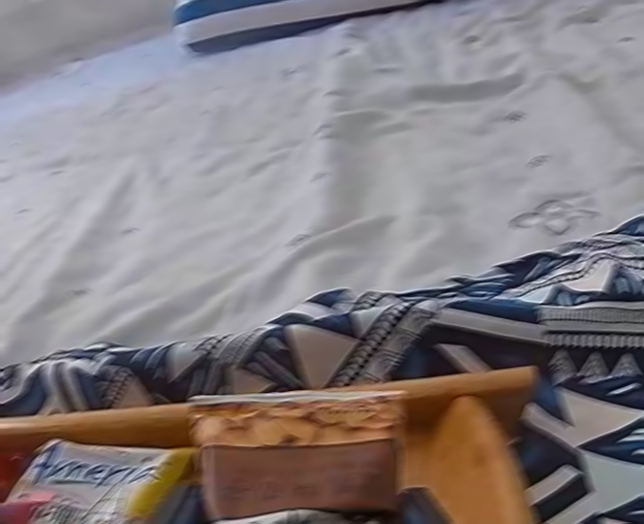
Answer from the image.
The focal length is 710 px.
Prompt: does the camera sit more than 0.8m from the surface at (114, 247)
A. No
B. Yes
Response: A

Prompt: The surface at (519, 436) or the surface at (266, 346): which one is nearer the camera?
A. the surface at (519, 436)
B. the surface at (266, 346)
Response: A

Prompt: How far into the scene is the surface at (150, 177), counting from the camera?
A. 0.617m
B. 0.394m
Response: A

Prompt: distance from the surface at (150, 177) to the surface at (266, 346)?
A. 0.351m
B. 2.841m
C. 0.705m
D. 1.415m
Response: A

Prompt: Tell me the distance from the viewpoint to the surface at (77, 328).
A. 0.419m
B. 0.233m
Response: A

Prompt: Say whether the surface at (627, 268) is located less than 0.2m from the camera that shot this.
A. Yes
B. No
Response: B

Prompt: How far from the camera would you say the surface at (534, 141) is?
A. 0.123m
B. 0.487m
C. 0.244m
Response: B

